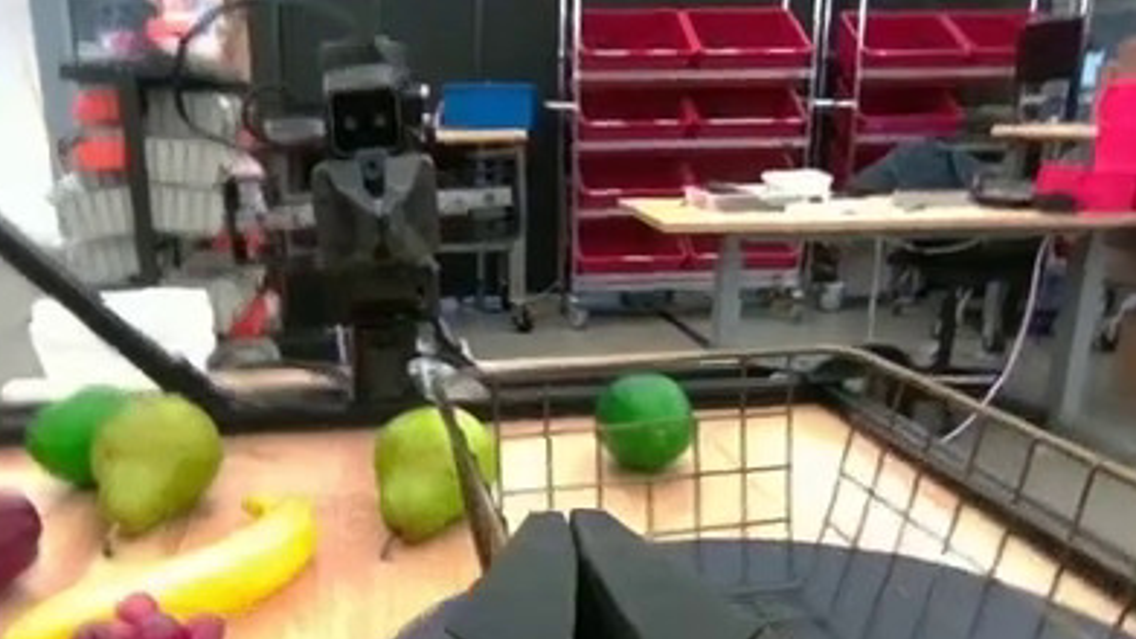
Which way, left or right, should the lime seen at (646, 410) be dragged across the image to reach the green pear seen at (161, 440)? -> left
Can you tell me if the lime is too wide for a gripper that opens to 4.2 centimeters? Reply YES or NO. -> YES
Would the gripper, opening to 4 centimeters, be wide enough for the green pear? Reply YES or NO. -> NO
